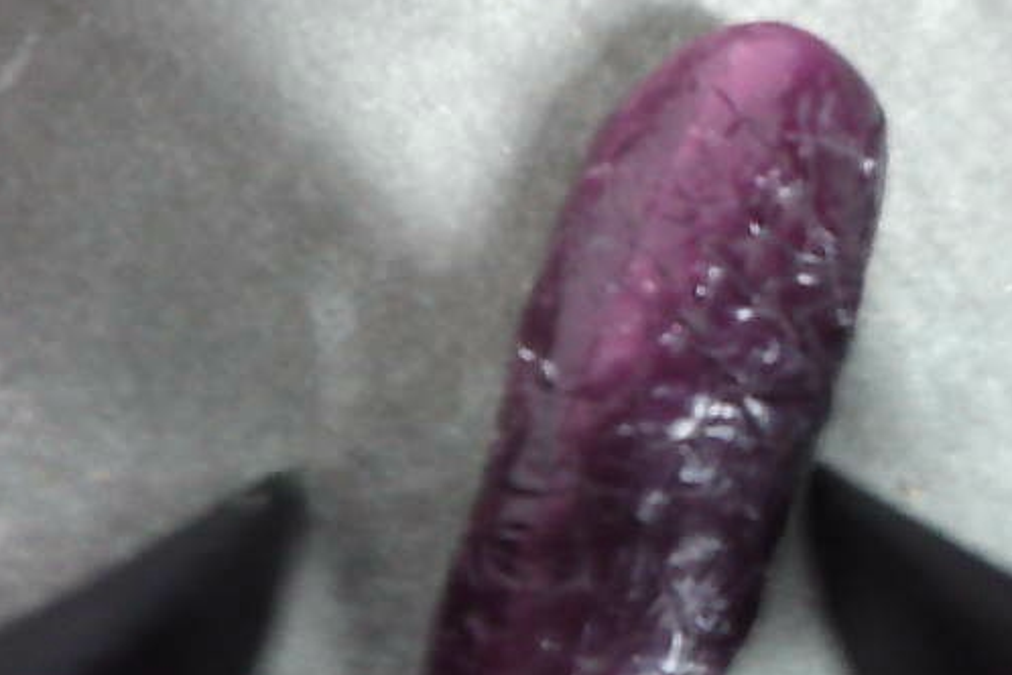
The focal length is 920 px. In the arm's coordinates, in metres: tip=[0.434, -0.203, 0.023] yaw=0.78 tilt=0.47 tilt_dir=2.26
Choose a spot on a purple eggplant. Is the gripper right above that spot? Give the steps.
Purple eggplant: at (687, 324)
Going straight down, the gripper lands at: (547, 496)
Error right in the image: about 0.015 m
Error up in the image: about 0.021 m
Image right, in the arm's axes = (cos(yaw), sin(yaw)) = (cos(0.78), sin(0.78)) = (0.711, 0.703)
Image up, in the arm's axes = (-sin(yaw), cos(yaw)) = (-0.703, 0.711)
Move = error right * image right + error up * image up = 0.015 * (0.711, 0.703) + 0.021 * (-0.703, 0.711) = (-0.004, 0.025) m
Goal = tip + move = (0.434, -0.203) + (-0.004, 0.025) = (0.430, -0.178) m
Length of the move = sqrt((-0.004)^2 + 0.025^2) = 0.025 m
Lined up (within 0.02 m)? 0.025 >= 0.02, so no
